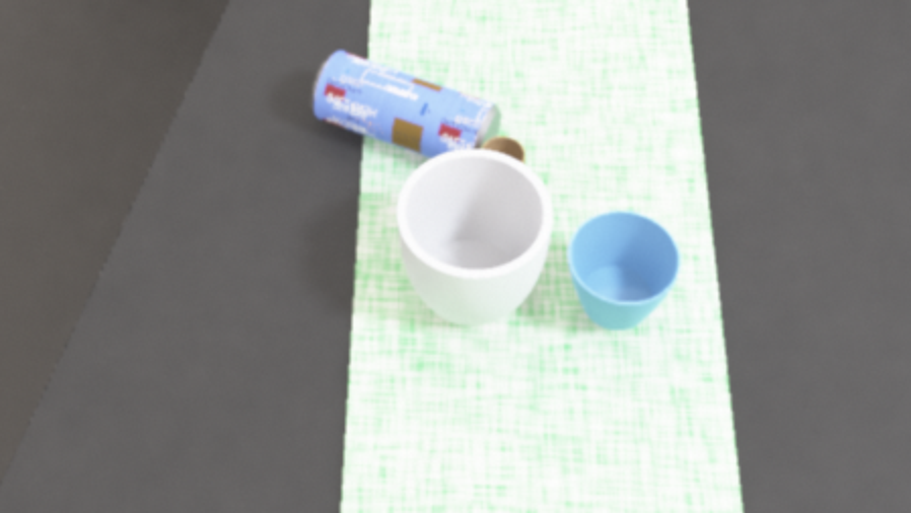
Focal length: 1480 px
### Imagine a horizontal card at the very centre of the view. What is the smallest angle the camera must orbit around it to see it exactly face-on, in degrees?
32

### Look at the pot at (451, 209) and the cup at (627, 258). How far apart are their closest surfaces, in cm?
1.4

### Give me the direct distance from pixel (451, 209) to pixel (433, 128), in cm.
6.4

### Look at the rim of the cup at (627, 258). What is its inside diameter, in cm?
7.0

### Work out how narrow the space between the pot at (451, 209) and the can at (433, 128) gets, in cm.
3.4

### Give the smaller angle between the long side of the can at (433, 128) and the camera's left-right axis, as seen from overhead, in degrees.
23

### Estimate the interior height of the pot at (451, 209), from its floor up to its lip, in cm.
8.4

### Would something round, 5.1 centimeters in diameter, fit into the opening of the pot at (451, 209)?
yes

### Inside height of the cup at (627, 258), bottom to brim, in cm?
5.0

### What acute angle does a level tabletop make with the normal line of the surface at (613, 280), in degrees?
90

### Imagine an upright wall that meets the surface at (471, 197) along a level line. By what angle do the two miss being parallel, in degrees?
8

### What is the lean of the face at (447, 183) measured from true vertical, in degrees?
3

